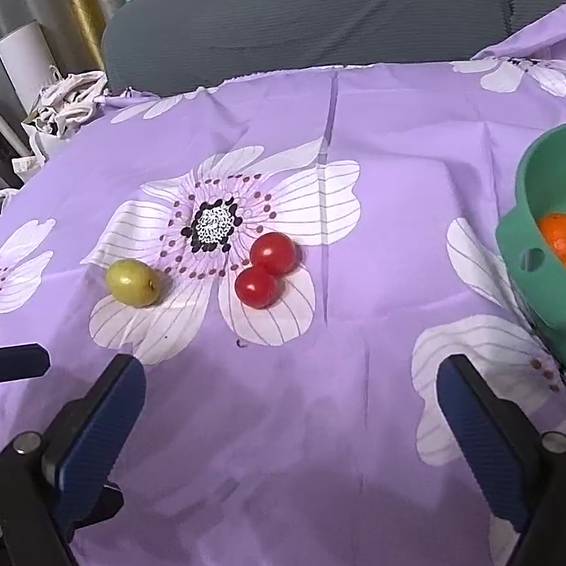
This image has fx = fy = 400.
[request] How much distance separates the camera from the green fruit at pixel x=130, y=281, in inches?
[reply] 10.9 inches
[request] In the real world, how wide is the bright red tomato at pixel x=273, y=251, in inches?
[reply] 1.3 inches
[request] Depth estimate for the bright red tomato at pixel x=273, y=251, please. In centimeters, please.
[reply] 27.4 centimeters
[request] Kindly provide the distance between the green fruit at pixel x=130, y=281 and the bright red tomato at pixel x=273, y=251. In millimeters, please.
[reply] 108 millimeters
